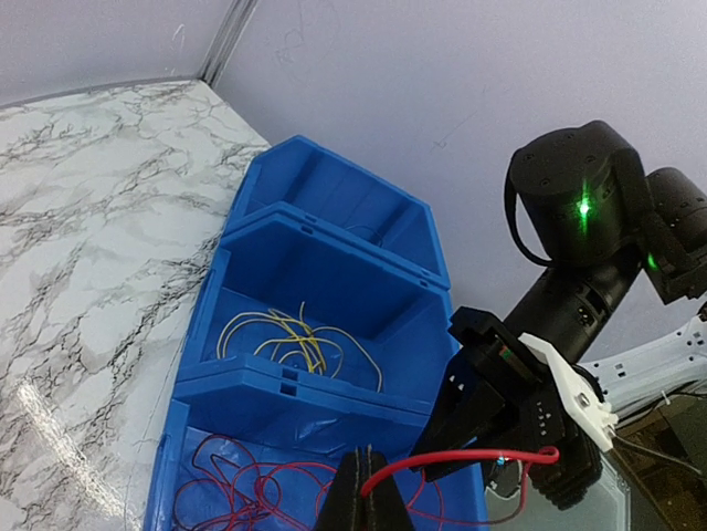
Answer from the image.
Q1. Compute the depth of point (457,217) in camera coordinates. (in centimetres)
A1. 56 cm

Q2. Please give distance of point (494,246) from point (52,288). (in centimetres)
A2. 57 cm

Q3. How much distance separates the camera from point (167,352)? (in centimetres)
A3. 30 cm

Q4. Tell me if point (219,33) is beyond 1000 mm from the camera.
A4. No

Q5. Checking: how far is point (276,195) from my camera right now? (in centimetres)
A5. 47 cm

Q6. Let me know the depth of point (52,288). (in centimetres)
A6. 26 cm

